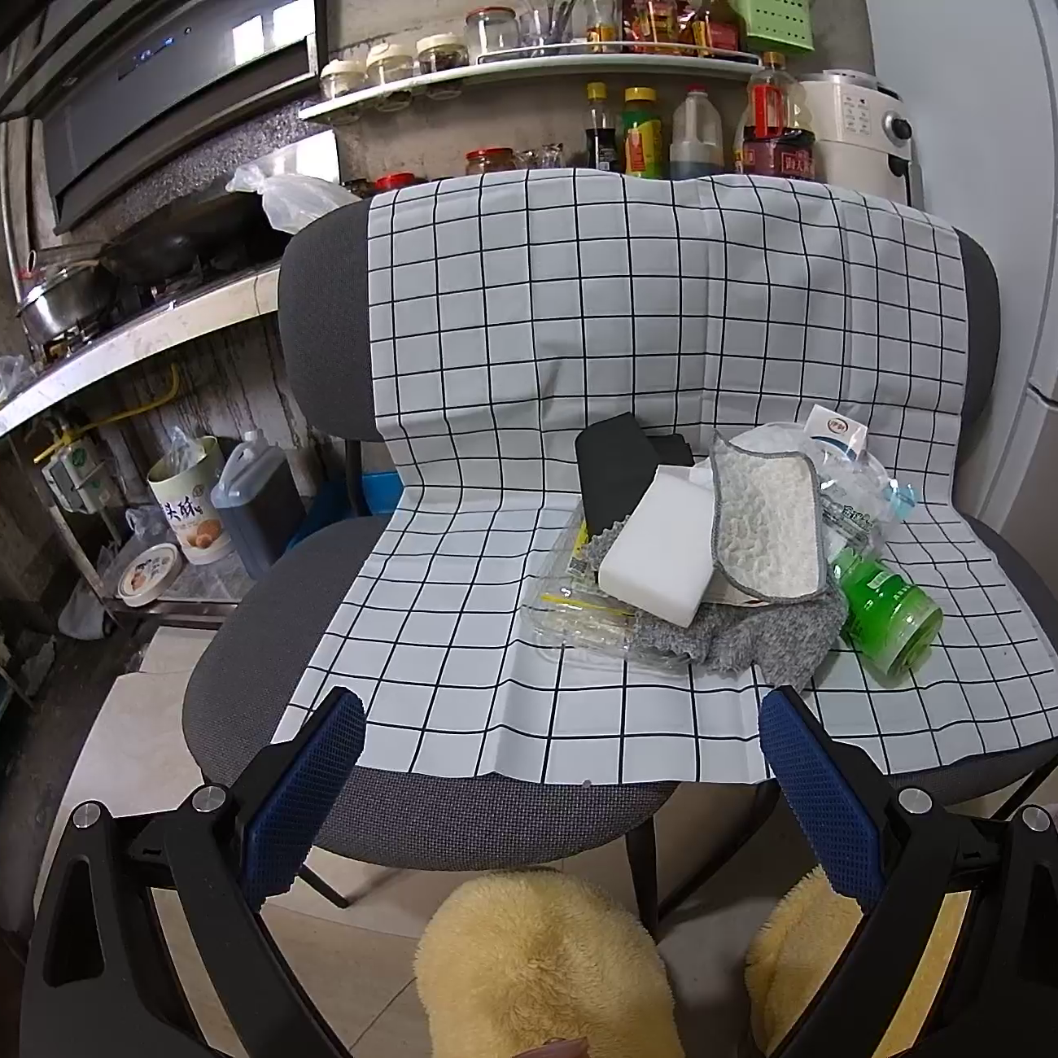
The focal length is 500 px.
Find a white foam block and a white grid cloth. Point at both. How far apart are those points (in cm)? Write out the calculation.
White foam block: pixel (656, 567), depth ≈ 32.8 cm
White grid cloth: pixel (543, 303), depth ≈ 43.3 cm
Offset in the image plane ≈ 25.9 cm
Depth offset = 43.3 - 32.8 = 10.5 cm
Distance = √(offset in the image plane² + depth offset²) = √(25.9² + 10.5²) = 27.9 cm
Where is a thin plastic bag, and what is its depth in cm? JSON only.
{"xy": [294, 200], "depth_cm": 52.0}
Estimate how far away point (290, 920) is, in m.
0.584
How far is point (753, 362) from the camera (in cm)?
46.2
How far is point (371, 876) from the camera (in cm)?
66.4
